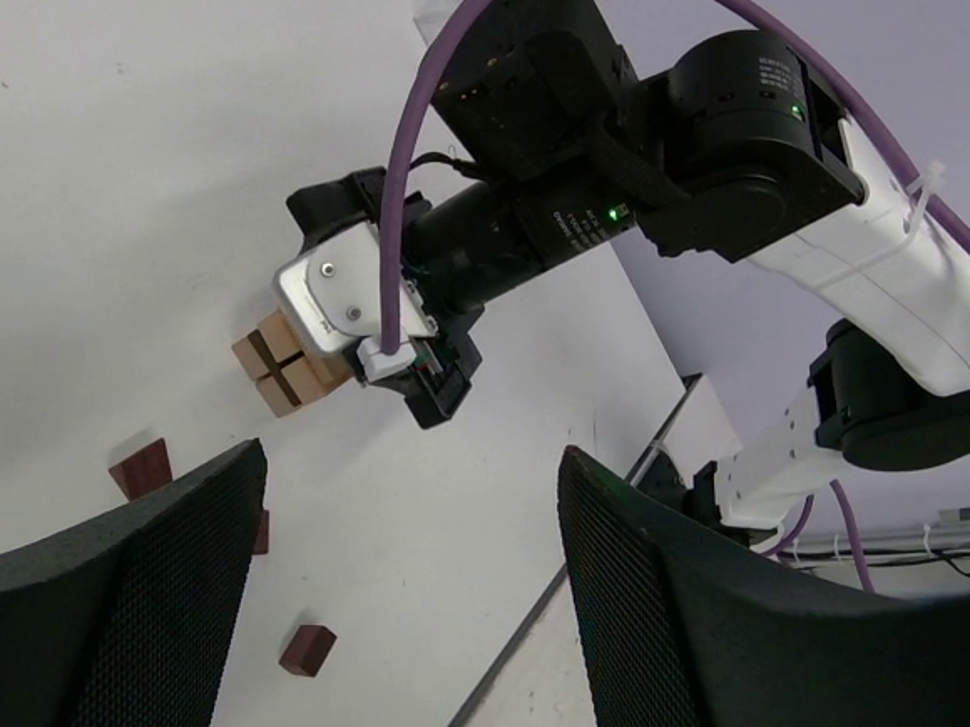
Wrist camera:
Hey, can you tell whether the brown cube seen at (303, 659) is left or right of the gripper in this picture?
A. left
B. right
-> A
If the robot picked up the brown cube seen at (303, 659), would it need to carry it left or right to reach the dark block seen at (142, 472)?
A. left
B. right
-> A
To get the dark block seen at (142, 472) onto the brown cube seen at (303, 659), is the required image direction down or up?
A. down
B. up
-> A
